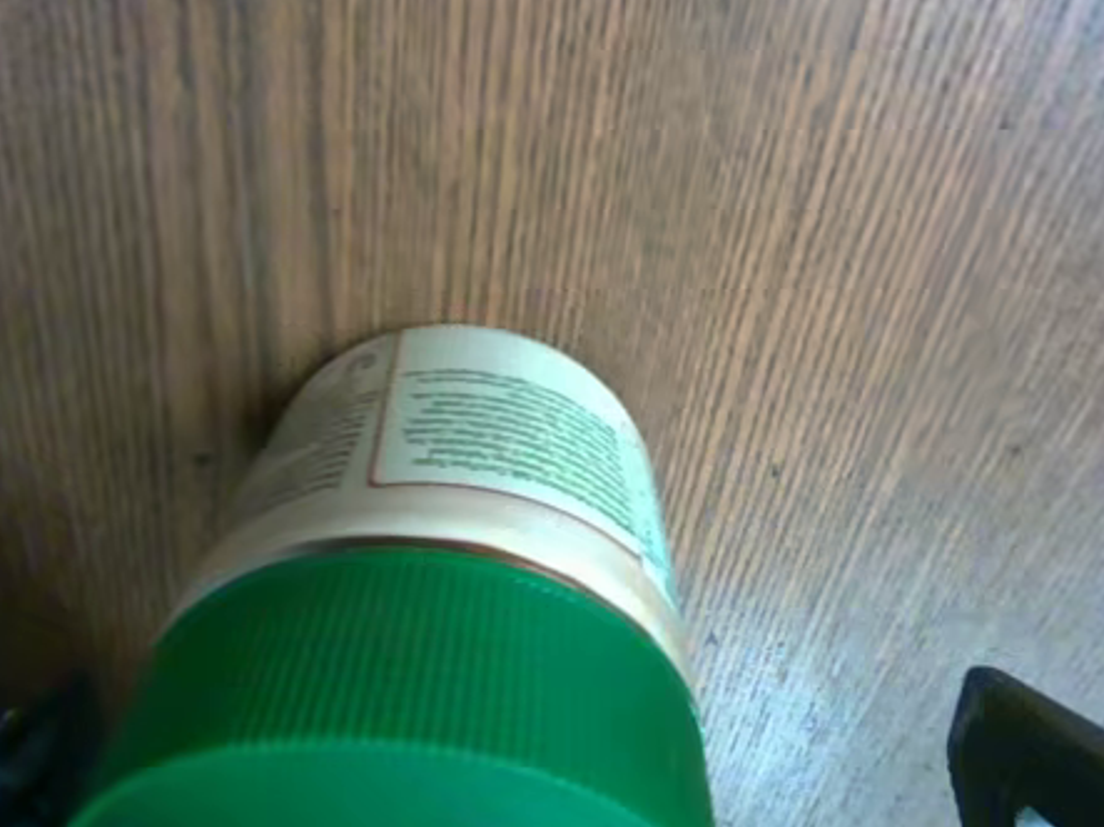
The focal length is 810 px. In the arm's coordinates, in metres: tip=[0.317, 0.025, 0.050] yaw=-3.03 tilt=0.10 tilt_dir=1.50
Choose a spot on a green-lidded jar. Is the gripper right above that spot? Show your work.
Green-lidded jar: pixel (469, 494)
Where the gripper would land: (545, 443)
Error right in the picture ≈ -0.007 m
Error up in the picture ≈ 0.026 m, ignoring height (the point only appears below the landing spot because of the viewpoint)
Picture right, in the arm's axes = (cos(yaw), sin(yaw)) = (cos(-3.03), sin(-3.03)) = (-0.994, -0.111)
Picture up, in the arm's axes = (-sin(yaw), cos(yaw)) = (0.111, -0.994)
Move = error right * picture right + error up * picture up = -0.007 * (-0.994, -0.111) + 0.026 * (0.111, -0.994) = (0.010, -0.025) m
Goal = tip + move = (0.317, 0.025) + (0.010, -0.025) = (0.327, 0.000) m
Distance to move = sqrt(0.010^2 + (-0.025)^2) = 0.027 m
Lined up (within 0.02 m)? 0.027 >= 0.02, so no
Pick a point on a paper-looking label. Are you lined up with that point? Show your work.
Paper-looking label: pixel (509, 432)
Where the gripper would land: (545, 443)
Error right in the picture ≈ -0.004 m
Error up in the picture ≈ 0.025 m
Picture right, in the arm's axes = (cos(yaw), sin(yaw)) = (cos(-3.03), sin(-3.03)) = (-0.994, -0.111)
Picture up, in the arm's axes = (-sin(yaw), cos(yaw)) = (0.111, -0.994)
Move = error right * picture right + error up * picture up = -0.004 * (-0.994, -0.111) + 0.025 * (0.111, -0.994) = (0.007, -0.024) m
Goal = tip + move = (0.317, 0.025) + (0.007, -0.024) = (0.324, 0.001) m
Distance to move = sqrt(0.007^2 + (-0.024)^2) = 0.025 m
Lined up (within 0.02 m)? 0.025 >= 0.02, so no
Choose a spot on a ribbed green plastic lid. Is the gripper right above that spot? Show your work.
Ribbed green plastic lid: pixel (394, 731)
Where the gripper would land: (545, 443)
Error right in the picture ≈ -0.010 m
Error up in the picture ≈ 0.023 m, ignoring height (the point only appears below the landing spot because of the viewpoint)
Picture right, in the arm's axes = (cos(yaw), sin(yaw)) = (cos(-3.03), sin(-3.03)) = (-0.994, -0.111)
Picture up, in the arm's axes = (-sin(yaw), cos(yaw)) = (0.111, -0.994)
Move = error right * picture right + error up * picture up = -0.010 * (-0.994, -0.111) + 0.023 * (0.111, -0.994) = (0.012, -0.022) m
Goal = tip + move = (0.317, 0.025) + (0.012, -0.022) = (0.329, 0.003) m
Distance to move = sqrt(0.012^2 + (-0.022)^2) = 0.025 m
Lined up (within 0.02 m)? 0.025 >= 0.02, so no
